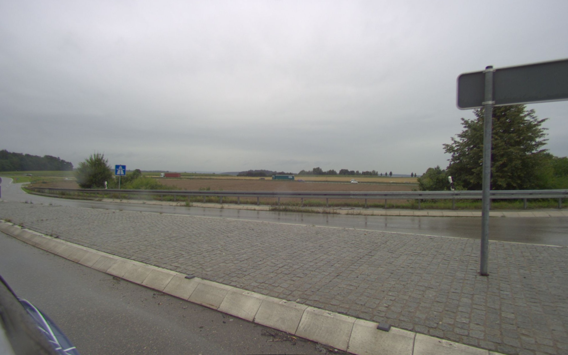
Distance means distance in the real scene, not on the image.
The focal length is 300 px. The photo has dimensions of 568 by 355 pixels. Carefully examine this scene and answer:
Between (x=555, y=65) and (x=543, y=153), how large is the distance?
14508mm

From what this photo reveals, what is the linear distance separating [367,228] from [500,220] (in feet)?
15.0

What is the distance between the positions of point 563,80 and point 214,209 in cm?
1429

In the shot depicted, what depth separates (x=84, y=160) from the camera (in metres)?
37.7

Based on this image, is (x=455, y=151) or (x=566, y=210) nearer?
(x=566, y=210)

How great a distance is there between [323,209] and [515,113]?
36.6ft

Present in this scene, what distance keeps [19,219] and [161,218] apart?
15.4 feet

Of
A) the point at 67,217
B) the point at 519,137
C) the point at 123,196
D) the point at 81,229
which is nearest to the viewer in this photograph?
the point at 81,229

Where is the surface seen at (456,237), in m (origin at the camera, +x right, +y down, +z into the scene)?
(6.95, 2.31, 11.58)

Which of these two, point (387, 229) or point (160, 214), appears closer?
point (160, 214)

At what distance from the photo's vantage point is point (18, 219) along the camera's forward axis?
9.84 m

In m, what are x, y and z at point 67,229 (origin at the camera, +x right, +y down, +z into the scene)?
(-5.44, 1.31, 7.58)

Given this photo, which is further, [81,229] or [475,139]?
[475,139]

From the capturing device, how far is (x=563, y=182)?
1514cm

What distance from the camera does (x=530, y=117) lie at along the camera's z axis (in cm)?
1479

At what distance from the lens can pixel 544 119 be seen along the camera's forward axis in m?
14.4

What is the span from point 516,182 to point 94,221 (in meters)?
19.3

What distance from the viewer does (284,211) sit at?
13.7 metres

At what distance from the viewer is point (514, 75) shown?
3572 millimetres

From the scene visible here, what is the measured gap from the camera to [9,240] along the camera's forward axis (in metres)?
7.25

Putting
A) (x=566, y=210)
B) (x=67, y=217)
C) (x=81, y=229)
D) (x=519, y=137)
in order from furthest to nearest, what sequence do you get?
(x=519, y=137) > (x=566, y=210) > (x=67, y=217) > (x=81, y=229)

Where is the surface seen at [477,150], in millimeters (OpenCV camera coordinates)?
(10319, -1313, 15422)

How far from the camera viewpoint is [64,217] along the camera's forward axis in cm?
983
